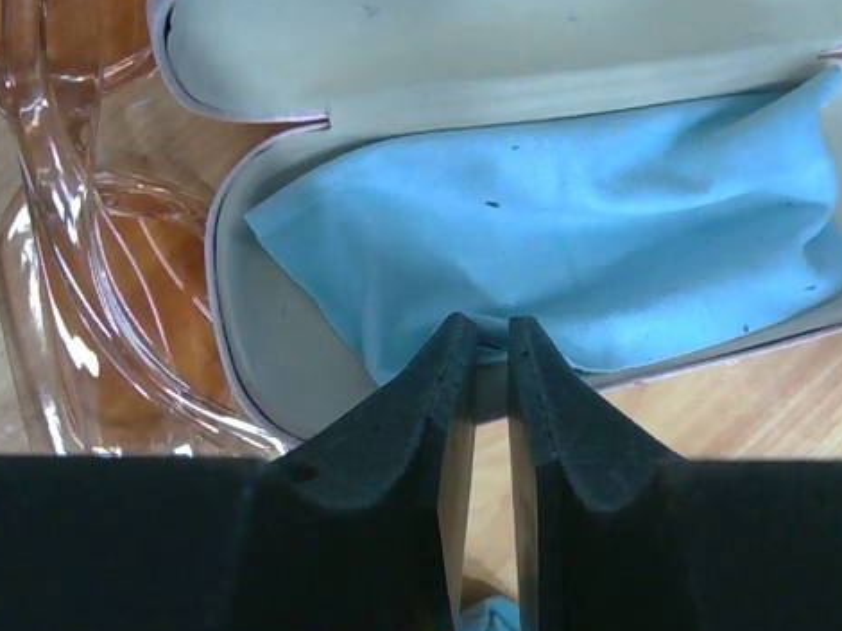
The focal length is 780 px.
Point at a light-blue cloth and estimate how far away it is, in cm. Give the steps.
Position in the image: (631, 226)
Edge pixels: (303, 286), (836, 201)
Size in the image = √((836 − 303)² + (286 − 201)²) = 540 px
True size ≈ 11.6 cm
Distance = focal length × true size / size in the image = 780 × 11.6 / 540 = 16.8 cm
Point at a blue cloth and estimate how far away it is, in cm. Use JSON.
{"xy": [489, 621], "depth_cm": 20.4}
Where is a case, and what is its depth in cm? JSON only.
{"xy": [378, 38], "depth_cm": 12.5}
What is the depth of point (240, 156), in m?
0.150
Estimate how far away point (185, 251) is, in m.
0.153
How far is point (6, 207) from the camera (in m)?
0.139
